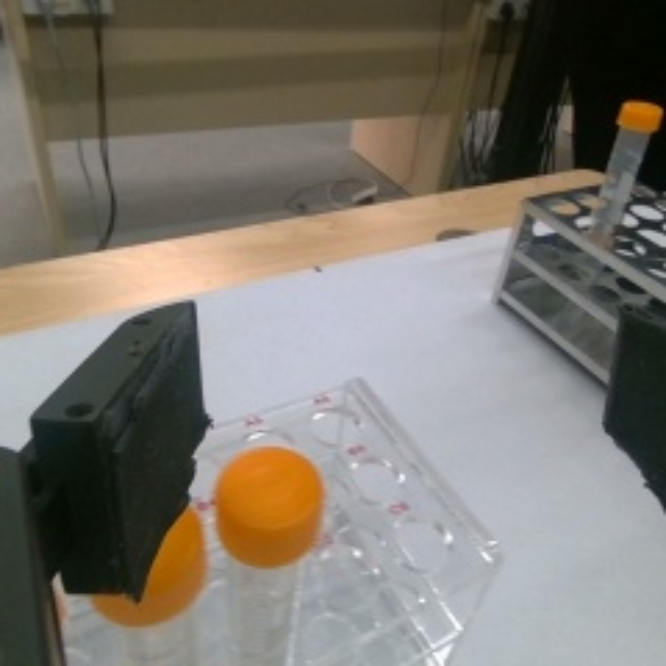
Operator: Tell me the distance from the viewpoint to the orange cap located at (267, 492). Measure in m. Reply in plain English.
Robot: From the lens, the orange cap located at (267, 492) is about 0.11 metres away.
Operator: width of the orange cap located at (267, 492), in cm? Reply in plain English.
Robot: The estimated width of the orange cap located at (267, 492) is 2 centimetres.
